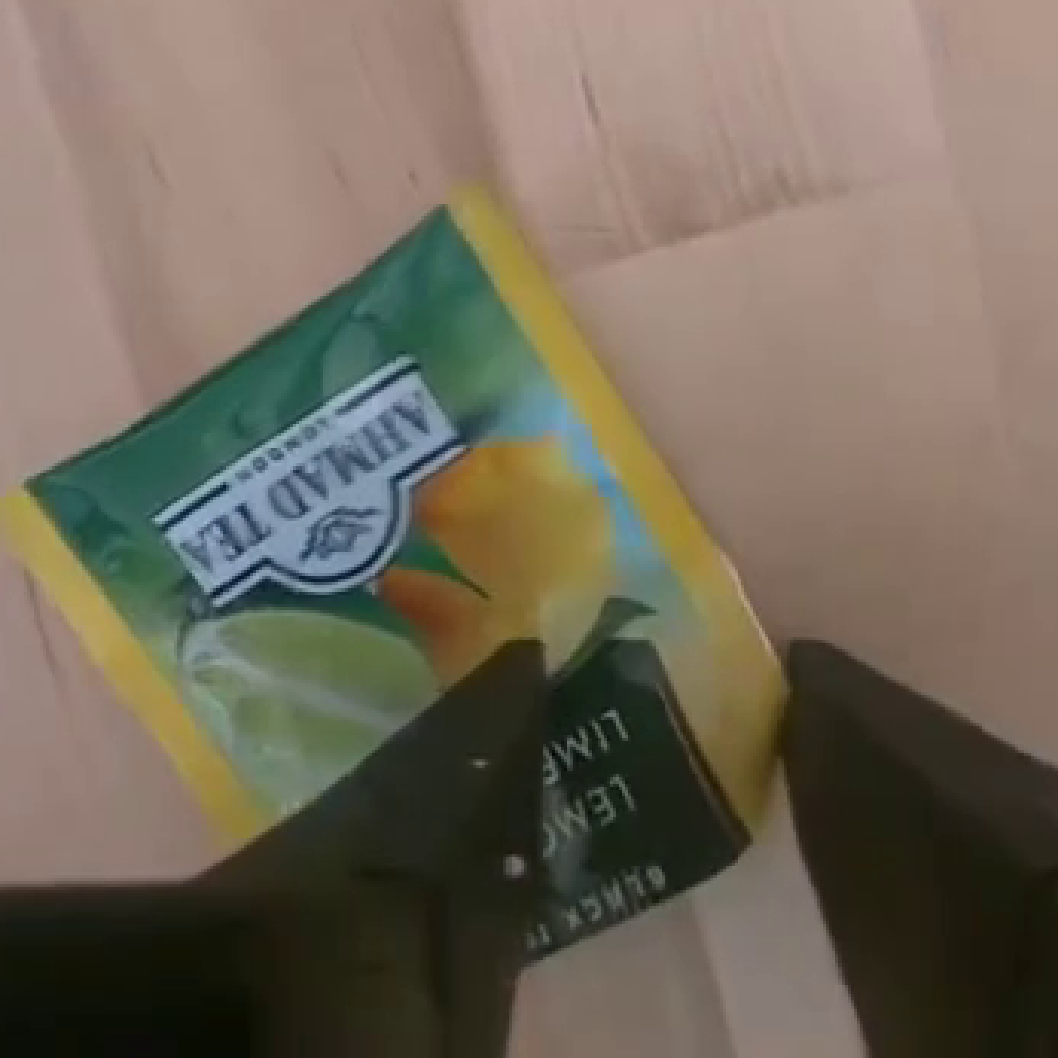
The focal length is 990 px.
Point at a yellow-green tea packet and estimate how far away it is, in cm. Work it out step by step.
Location: (403, 550)
Edge pixels: (199, 791), (669, 479)
Span in the image = √((669 - 199)² + (791 - 479)²) = 564 px
Actual span ≈ 5.8 cm
Distance from the camera = focal length · actual span / span in the image = 990 · 5.8 / 564 = 10.2 cm
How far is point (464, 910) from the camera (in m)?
0.062
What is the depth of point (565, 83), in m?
0.091
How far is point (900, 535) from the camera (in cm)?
9.4
